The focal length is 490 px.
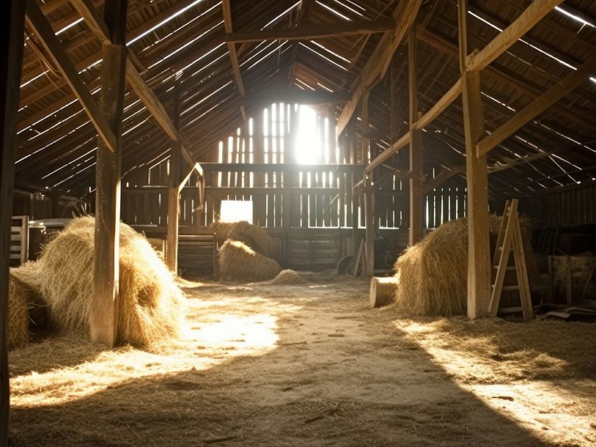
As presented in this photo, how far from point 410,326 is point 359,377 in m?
2.30

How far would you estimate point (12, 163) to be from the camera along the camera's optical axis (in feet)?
7.34

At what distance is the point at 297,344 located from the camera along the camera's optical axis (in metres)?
4.74

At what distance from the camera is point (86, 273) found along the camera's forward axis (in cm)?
489

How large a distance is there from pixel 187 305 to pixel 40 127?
5242mm

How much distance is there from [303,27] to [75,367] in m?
7.86

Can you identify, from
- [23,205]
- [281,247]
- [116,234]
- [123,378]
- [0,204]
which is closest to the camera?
[0,204]

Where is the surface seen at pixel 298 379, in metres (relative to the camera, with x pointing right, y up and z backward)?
(0.00, -1.09, -3.48)

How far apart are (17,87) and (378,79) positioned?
10.7 meters

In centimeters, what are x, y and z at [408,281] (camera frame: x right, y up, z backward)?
(154, -81, -682)

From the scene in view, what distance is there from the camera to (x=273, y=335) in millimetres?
5217

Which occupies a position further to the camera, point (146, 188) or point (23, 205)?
point (146, 188)

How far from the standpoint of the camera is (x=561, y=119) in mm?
10267

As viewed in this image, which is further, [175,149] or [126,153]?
[126,153]

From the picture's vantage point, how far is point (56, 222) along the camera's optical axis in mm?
8117

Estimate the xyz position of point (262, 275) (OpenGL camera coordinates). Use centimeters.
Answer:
(-94, -136, -1315)

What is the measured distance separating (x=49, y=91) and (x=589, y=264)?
8.83 meters

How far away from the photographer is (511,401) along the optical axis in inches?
114

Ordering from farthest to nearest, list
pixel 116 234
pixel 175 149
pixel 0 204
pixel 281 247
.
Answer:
1. pixel 281 247
2. pixel 175 149
3. pixel 116 234
4. pixel 0 204

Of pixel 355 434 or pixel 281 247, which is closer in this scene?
pixel 355 434

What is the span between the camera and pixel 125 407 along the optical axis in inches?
115

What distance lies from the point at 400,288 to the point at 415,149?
277cm

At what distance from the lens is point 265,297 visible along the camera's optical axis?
8.99 metres
